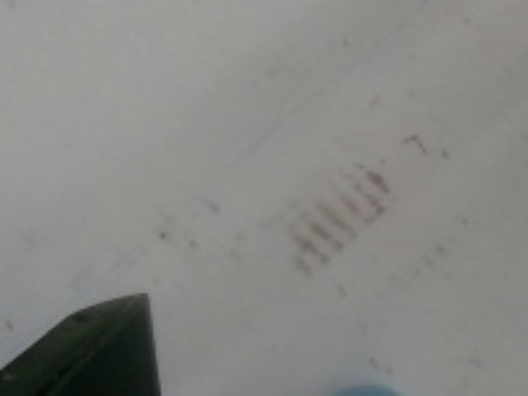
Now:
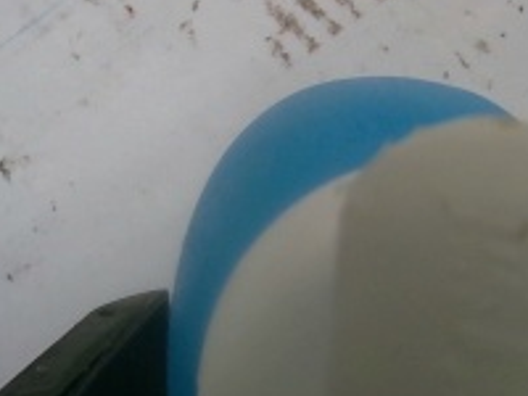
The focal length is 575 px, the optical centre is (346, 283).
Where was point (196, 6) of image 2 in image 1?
[240, 238]
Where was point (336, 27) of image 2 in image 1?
[339, 245]
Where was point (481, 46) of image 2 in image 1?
[440, 250]
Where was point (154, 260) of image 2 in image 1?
out of view
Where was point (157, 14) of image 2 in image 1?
[213, 246]
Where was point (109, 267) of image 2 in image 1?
out of view
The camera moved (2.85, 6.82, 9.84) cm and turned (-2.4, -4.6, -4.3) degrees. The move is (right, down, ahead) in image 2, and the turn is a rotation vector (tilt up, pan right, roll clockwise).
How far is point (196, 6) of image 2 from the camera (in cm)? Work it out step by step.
In image 1: (240, 238)
Lens distortion: small
Corrected for the turn = (240, 238) rotated by (2.4, 4.6, 4.3) degrees = (291, 208)
Disparity in y = 208 - 6 = 202 px
Pixels from centre = 208 - 283 = -75 px
Depth = (focal length * move down - pixels from centre * move ahead) / disparity = (575 * 6.82 - (-75) * 9.84) / 202 = (3921.5 - (-738)) / 202 = 4659.5 / 202 = 23.1 cm
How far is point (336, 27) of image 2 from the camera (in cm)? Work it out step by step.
In image 1: (339, 245)
Lens distortion: small
Corrected for the turn = (339, 245) rotated by (2.4, 4.6, 4.3) degrees = (389, 222)
Disparity in y = 222 - 27 = 195 px
Pixels from centre = 222 - 283 = -61 px
Depth = (focal length * move down - pixels from centre * move ahead) / disparity = (575 * 6.82 - (-61) * 9.84) / 195 = (3921.5 - (-600.24)) / 195 = 4521.74 / 195 = 23.2 cm
